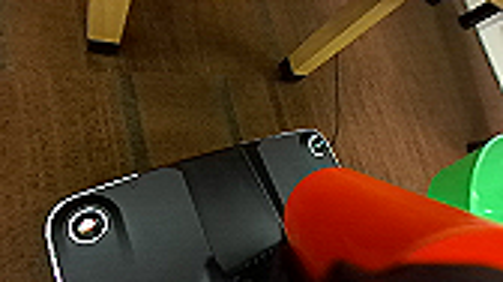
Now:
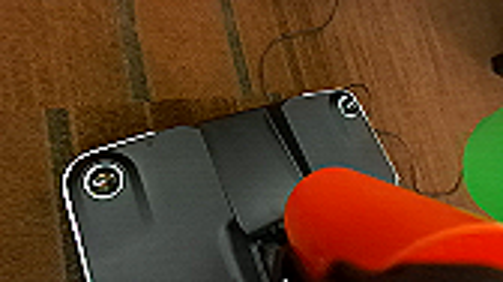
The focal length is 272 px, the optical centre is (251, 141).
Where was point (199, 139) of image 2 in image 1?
[181, 181]
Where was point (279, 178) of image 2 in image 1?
[255, 214]
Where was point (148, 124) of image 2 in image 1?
[127, 158]
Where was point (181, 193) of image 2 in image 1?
[162, 233]
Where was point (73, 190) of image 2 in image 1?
[56, 232]
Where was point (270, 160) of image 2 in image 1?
[247, 197]
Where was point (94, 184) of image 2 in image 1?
[78, 229]
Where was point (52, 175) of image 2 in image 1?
[27, 212]
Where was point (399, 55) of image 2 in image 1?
[364, 89]
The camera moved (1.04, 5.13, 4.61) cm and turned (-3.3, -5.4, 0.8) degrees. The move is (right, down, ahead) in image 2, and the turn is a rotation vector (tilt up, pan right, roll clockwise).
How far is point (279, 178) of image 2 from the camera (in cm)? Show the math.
Same point in image 1: (255, 214)
Lens distortion: small
With the camera's turn undone = (255, 214) rotated by (3.3, 5.4, -0.8) degrees = (281, 198)
Disparity in y = 198 - 178 = 20 px
Pixels from centre = 198 - 141 = 57 px
Depth = (focal length × move down - pixels from centre × move ahead) / disparity = (272 × 5.13 - 57 × 4.61) / 20 = (1395.36 - 262.77) / 20 = 1132.59 / 20 = 56.6 cm
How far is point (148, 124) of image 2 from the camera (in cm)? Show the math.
Same point in image 1: (127, 158)
Lens distortion: small
With the camera's turn undone = (127, 158) rotated by (3.3, 5.4, -0.8) degrees = (157, 143)
Disparity in y = 143 - 124 = 19 px
Pixels from centre = 143 - 141 = 2 px
Depth = (focal length × move down - pixels from centre × move ahead) / disparity = (272 × 5.13 - 2 × 4.61) / 19 = (1395.36 - 9.22) / 19 = 1386.14 / 19 = 73.0 cm
